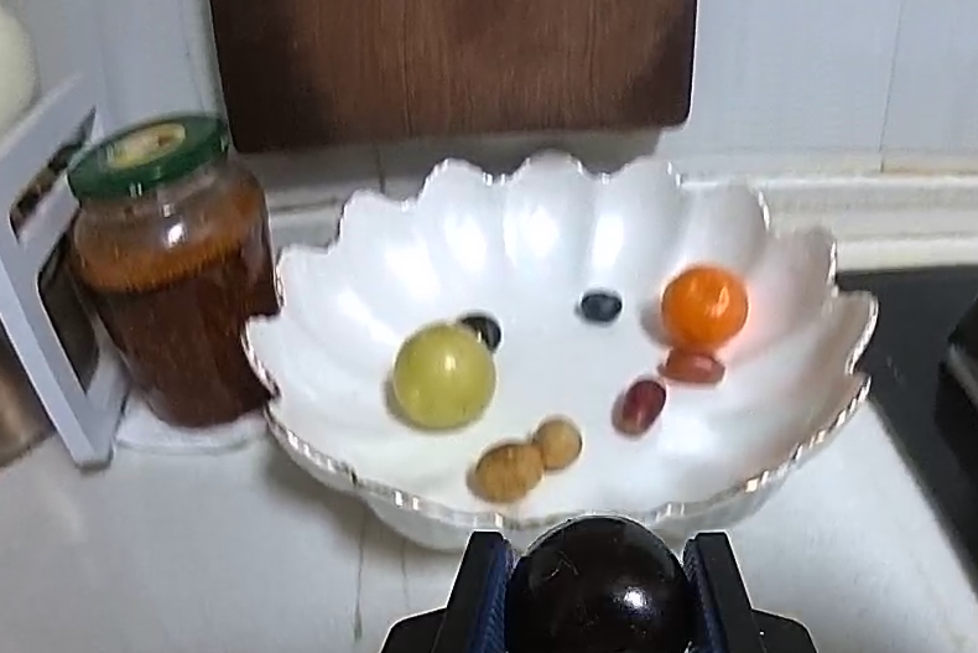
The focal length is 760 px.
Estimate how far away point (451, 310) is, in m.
0.416
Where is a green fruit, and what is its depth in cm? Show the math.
Position in the image: (443, 371)
Edges: (442, 322), (442, 430)
Apparent span = 430 - 322 = 108 px
Actual span ≈ 4.8 cm
Distance = focal length * actual span / apparent span = 760 * 4.8 / 108 = 33.8 cm
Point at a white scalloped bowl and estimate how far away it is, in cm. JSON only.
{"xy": [513, 248], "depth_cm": 44.5}
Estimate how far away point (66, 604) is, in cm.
26.9
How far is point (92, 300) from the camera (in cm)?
29.9
